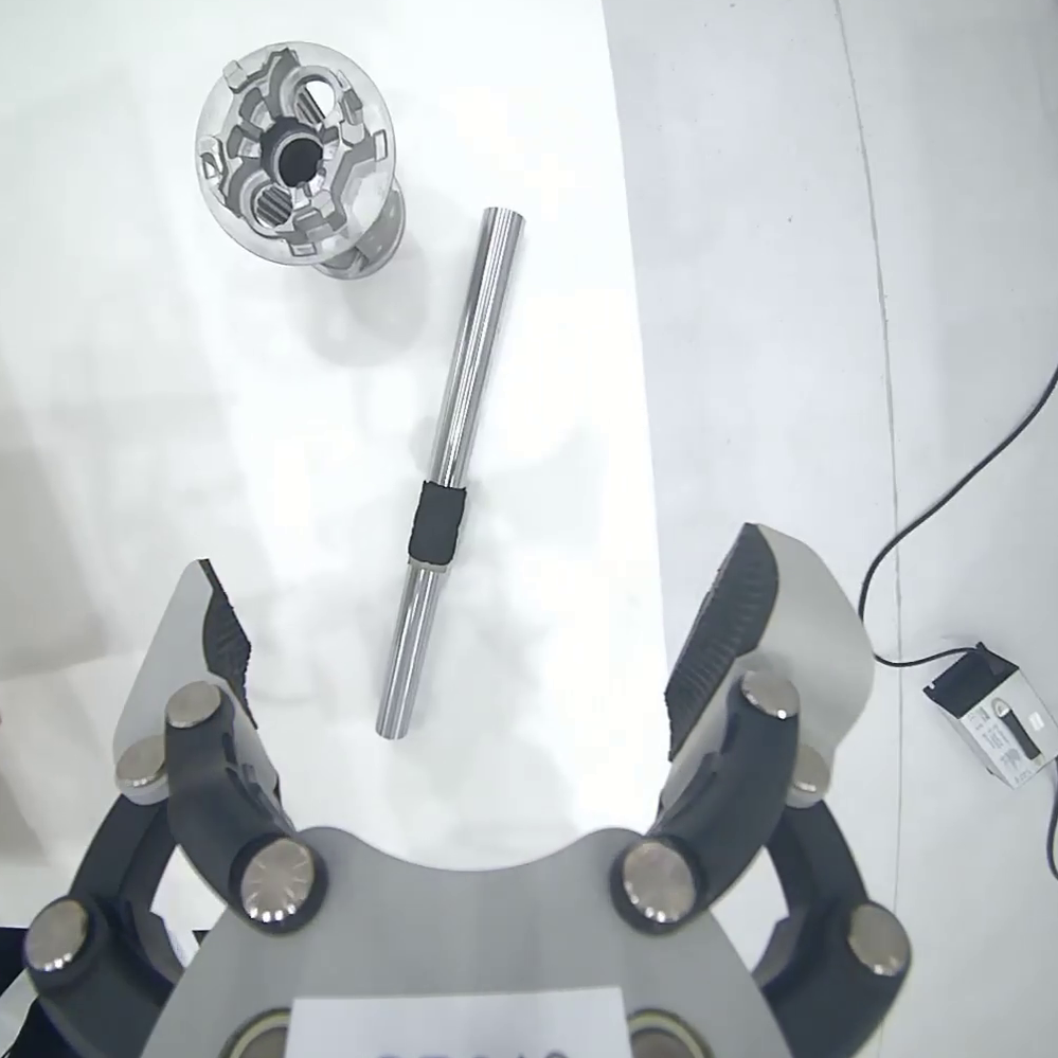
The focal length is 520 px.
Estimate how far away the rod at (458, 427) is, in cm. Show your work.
Real span: about 23.6 cm
Endpoints: (388, 739), (508, 210)
Span in the image = sqrt((508 - 388)^2 + (739 - 210)^2) = 542 px
Depth = focal length * real span / span in the image = 520 * 23.6 / 542 = 22.6 cm
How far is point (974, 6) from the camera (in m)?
0.653
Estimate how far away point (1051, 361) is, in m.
0.728
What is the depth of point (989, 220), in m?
0.695
